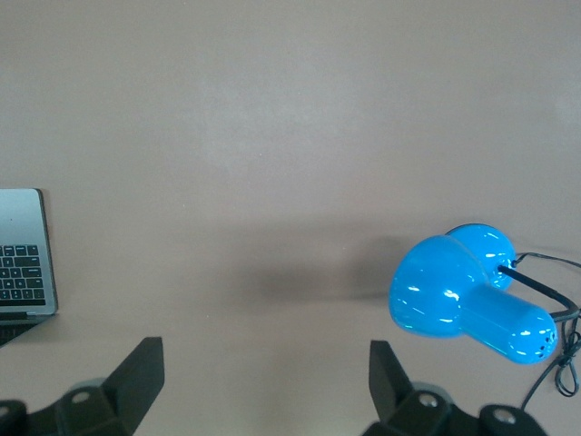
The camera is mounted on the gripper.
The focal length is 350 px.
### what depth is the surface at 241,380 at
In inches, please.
~24 inches

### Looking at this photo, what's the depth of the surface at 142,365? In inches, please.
~5 inches

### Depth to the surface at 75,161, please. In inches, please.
~22 inches

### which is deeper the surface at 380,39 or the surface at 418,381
the surface at 418,381

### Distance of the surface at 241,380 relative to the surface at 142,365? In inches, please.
~21 inches

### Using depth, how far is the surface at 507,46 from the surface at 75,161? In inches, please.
~27 inches

